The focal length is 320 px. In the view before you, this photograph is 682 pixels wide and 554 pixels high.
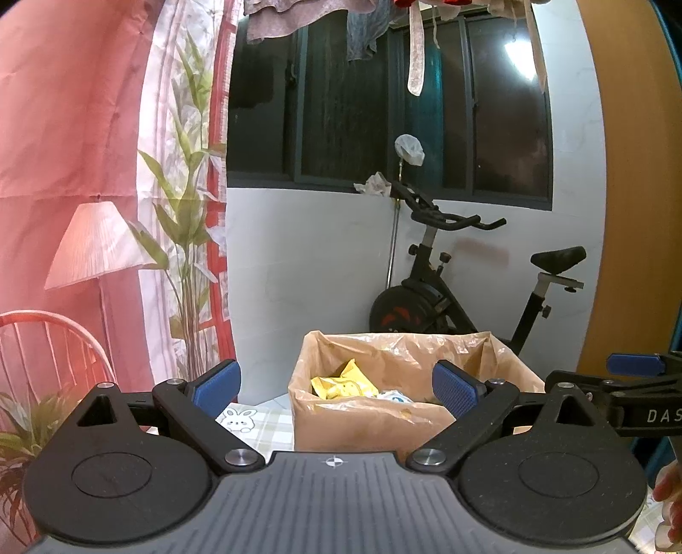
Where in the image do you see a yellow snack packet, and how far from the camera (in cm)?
[343, 384], 39.7 cm

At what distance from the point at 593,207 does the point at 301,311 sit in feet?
4.687

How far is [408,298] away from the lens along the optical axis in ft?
4.955

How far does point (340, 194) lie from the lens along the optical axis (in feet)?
5.023

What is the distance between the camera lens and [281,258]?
1350mm

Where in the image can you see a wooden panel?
(635, 213)

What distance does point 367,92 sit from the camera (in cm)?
168.9

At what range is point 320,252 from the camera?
149.8cm

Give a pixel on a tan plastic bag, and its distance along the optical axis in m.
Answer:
[362,422], 0.295 m

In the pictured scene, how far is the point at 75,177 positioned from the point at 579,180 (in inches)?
65.07

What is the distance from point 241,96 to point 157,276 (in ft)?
3.627

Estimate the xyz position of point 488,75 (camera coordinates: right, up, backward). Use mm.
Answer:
(862, 1197, -1337)

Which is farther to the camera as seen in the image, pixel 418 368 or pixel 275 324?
pixel 275 324

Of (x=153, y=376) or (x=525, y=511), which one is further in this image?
(x=153, y=376)

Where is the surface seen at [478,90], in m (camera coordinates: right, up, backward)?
(0.812, 1.119, -1.412)

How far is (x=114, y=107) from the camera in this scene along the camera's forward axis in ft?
1.225

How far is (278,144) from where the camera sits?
56.51 inches

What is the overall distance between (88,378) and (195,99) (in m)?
0.638

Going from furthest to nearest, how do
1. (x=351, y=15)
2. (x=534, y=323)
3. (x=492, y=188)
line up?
(x=492, y=188) → (x=534, y=323) → (x=351, y=15)

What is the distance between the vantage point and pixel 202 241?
748 millimetres
